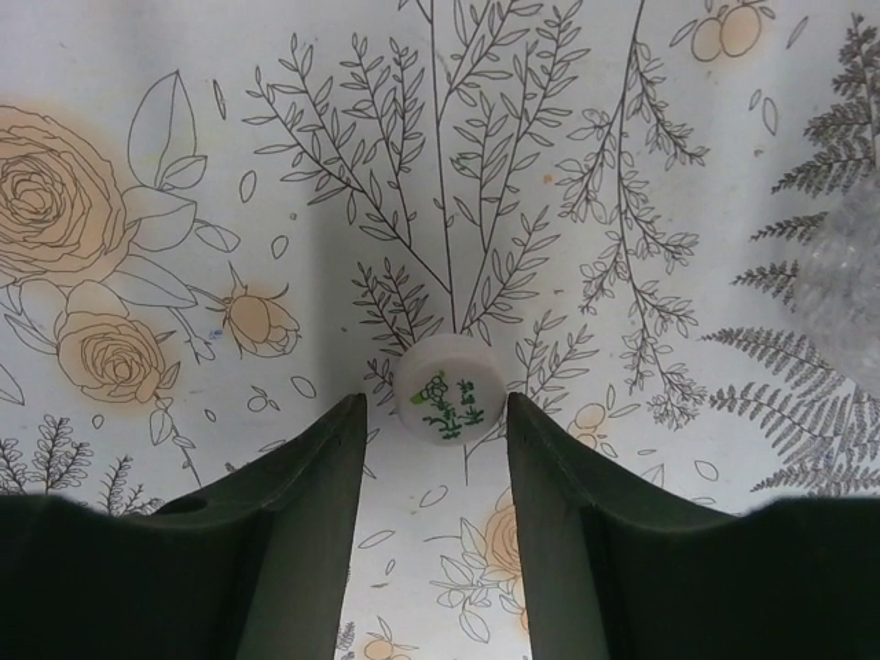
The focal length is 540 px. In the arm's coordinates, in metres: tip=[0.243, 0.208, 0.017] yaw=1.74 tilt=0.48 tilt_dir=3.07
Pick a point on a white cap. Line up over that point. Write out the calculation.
White cap: at (450, 392)
Going straight down, the gripper lands at: (435, 405)
Error right in the image ≈ 0.003 m
Error up in the image ≈ 0.008 m
Image right, in the arm's axes = (cos(yaw), sin(yaw)) = (cos(1.74), sin(1.74)) = (-0.168, 0.986)
Image up, in the arm's axes = (-sin(yaw), cos(yaw)) = (-0.986, -0.168)
Move = error right × image right + error up × image up = 0.003 × (-0.168, 0.986) + 0.008 × (-0.986, -0.168) = (-0.008, 0.002) m
Goal = tip + move = (0.243, 0.208) + (-0.008, 0.002) = (0.235, 0.210) m
Length of the move = √((-0.008)² + 0.002²) = 0.008 m
Lined up already (within 0.02 m)? 0.008 < 0.02, so yes
